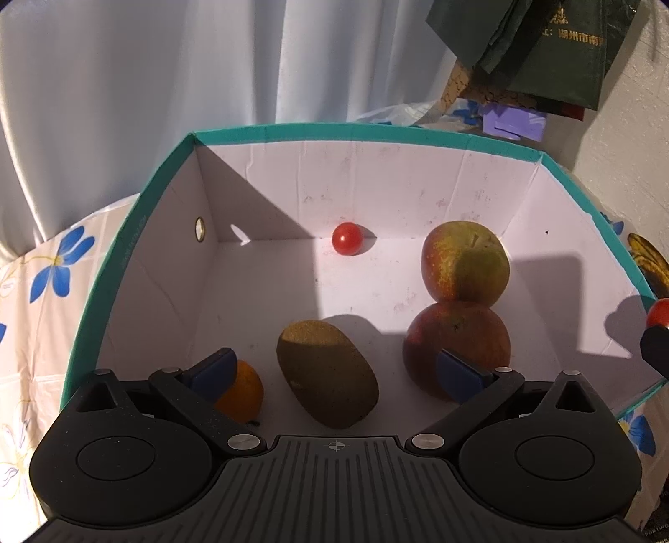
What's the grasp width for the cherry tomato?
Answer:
26 millimeters
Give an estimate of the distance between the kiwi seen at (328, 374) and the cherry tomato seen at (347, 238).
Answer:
125 millimeters
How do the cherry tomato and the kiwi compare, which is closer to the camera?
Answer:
the kiwi
